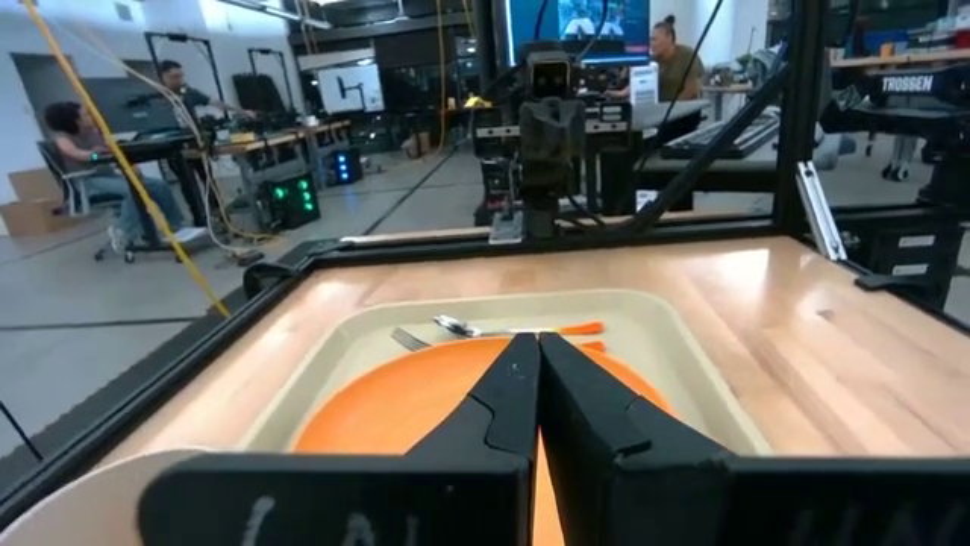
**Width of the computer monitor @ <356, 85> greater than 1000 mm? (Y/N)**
N

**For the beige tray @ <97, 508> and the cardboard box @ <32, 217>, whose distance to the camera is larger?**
The cardboard box, by depth.

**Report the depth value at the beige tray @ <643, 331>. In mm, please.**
Approximately 497 mm.

